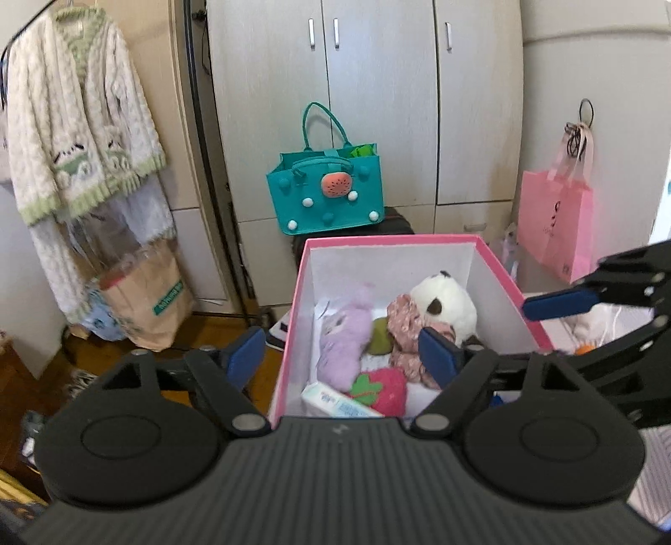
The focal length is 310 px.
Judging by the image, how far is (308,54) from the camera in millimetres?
790

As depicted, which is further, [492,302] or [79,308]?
[79,308]

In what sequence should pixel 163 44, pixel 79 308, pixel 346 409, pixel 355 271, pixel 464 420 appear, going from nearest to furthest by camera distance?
pixel 464 420, pixel 346 409, pixel 355 271, pixel 79 308, pixel 163 44

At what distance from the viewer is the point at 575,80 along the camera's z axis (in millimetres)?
610

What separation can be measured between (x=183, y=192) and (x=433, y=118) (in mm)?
950

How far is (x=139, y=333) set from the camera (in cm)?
94.8

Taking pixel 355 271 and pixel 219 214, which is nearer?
pixel 355 271

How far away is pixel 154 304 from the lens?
967 mm

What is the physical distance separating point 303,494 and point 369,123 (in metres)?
0.999

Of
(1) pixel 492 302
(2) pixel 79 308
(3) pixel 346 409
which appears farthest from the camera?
(2) pixel 79 308

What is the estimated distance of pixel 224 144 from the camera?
2.977ft

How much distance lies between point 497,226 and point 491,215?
65 millimetres

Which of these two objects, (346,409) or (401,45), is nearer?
(346,409)

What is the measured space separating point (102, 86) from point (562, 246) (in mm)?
1452

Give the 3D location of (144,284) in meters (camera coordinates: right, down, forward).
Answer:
(-0.680, 0.089, 0.940)

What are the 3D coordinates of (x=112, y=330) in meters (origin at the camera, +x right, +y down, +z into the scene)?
(-0.901, 0.285, 0.982)

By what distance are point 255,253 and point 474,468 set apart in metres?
1.127

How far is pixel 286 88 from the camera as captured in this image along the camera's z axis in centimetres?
83.9

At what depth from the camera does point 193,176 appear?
3.486 ft

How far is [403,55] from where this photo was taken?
808mm

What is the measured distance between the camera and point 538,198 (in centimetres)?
81.4

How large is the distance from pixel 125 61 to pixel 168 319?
3.042 feet

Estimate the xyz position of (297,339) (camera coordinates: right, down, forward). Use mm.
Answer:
(-35, 69, 261)
